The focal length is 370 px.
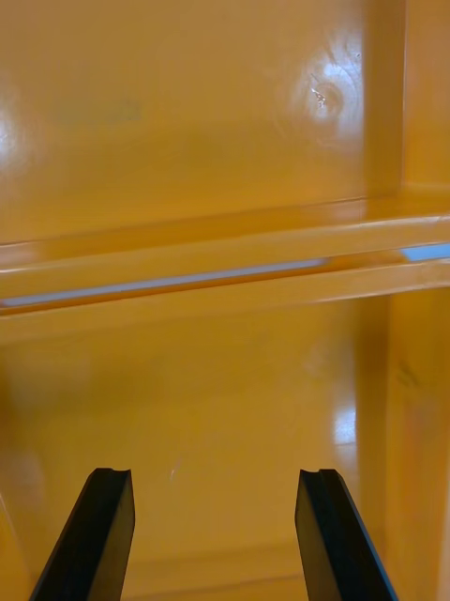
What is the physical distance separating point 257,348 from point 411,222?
12.6cm

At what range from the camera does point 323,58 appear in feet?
0.669

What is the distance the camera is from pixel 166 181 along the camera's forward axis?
0.720ft

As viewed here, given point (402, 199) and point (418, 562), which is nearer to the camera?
point (402, 199)

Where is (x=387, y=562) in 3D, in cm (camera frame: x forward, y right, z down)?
(31.5, 14.7, 22.5)

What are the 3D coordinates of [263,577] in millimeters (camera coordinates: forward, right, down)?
(322, 41, 243)

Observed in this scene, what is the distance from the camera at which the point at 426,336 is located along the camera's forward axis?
0.746 ft

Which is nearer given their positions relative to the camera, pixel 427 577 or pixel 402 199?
pixel 402 199

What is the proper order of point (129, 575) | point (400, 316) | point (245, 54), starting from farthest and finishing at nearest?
1. point (129, 575)
2. point (400, 316)
3. point (245, 54)

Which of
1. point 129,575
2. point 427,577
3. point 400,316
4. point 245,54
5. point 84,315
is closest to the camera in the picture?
point 84,315

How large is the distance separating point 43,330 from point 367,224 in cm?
15.9

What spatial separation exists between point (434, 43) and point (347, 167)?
0.072 metres

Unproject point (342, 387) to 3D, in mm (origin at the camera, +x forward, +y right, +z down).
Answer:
(268, 91, 63)

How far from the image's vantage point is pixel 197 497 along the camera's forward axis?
29.0 cm

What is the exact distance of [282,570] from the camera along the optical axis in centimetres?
32.1

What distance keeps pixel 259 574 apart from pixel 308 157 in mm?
340

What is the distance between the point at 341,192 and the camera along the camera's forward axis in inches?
8.92

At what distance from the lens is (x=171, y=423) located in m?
0.269

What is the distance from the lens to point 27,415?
0.858ft

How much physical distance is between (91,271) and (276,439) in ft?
0.625

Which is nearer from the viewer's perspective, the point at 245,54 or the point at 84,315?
the point at 84,315

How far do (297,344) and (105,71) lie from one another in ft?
0.661

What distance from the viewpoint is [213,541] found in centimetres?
30.5
